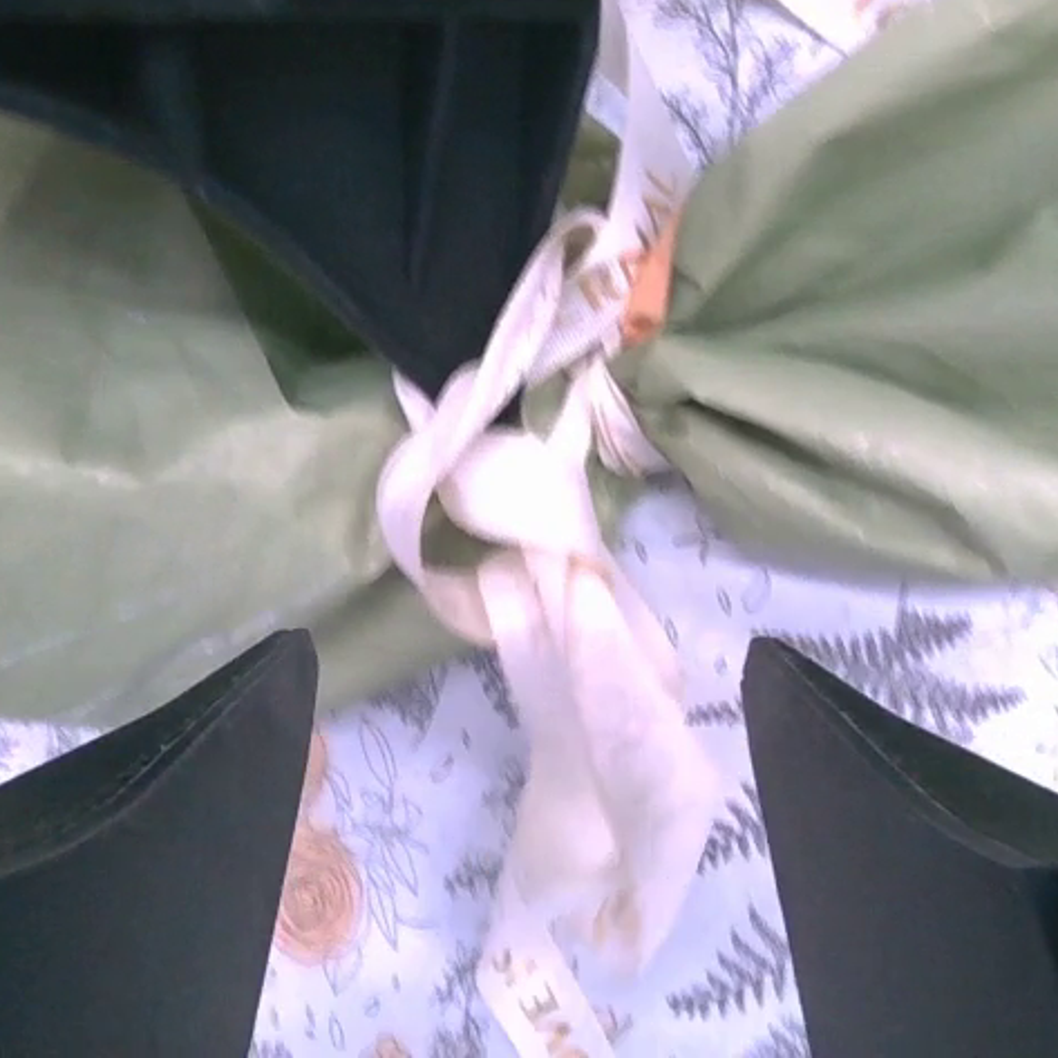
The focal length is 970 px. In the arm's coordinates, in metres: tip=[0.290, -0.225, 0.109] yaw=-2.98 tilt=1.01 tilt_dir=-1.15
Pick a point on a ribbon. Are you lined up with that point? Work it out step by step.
Ribbon: pixel (593, 734)
Where the gripper would land if lowered vertically: (613, 645)
Gap right in the image ~ -0.007 m
Gap up in the image ~ -0.018 m
Image right, in the arm's axes = (cos(yaw), sin(yaw)) = (cos(-2.98), sin(-2.98)) = (-0.987, -0.161)
Image up, in the arm's axes = (-sin(yaw), cos(yaw)) = (0.161, -0.987)
Move = gap right * image right + gap up * image up = -0.007 * (-0.987, -0.161) + (-0.018) * (0.161, -0.987) = (0.004, 0.019) m
Goal = tip + move = (0.290, -0.225) + (0.004, 0.019) = (0.294, -0.206) m
Length of the move = sqrt(0.004**2 + 0.019**2) = 0.019 m
Lined up (within 0.02 m)? 0.019 < 0.02, so yes
